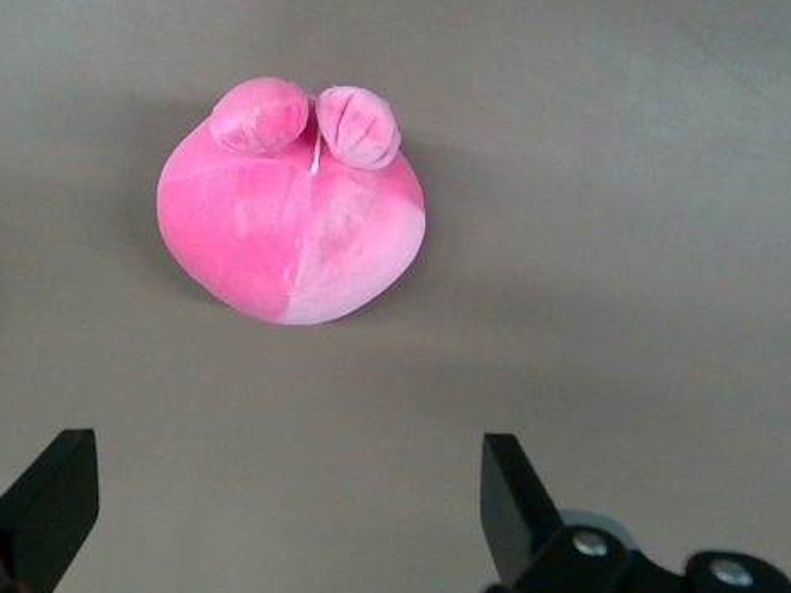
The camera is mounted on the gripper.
[request] If I'm the end effector, what's the offset to the toy at pixel (292, 209) from my fingertips in metres?
[reply] left 0.016, up 0.033 and forward 0.243
